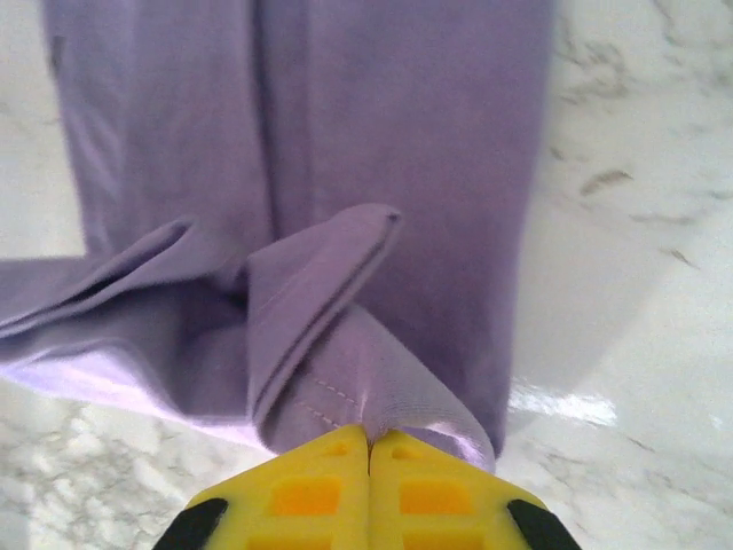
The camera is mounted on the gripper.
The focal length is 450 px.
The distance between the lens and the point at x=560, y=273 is 155 mm.
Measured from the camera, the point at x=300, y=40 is 159 mm away.
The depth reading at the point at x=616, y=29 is 131 mm.
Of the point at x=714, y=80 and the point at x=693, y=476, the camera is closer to the point at x=714, y=80.
